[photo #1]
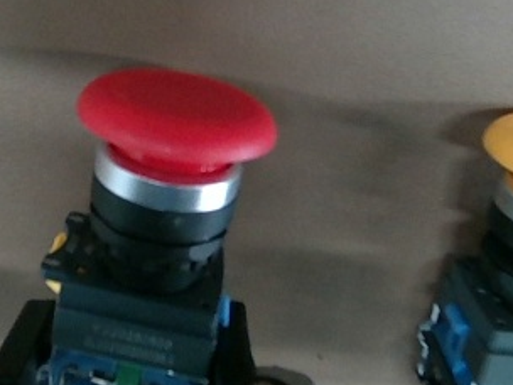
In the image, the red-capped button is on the left.
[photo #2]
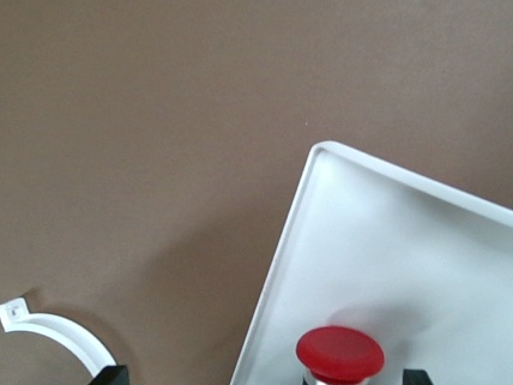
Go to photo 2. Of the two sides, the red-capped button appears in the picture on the right.
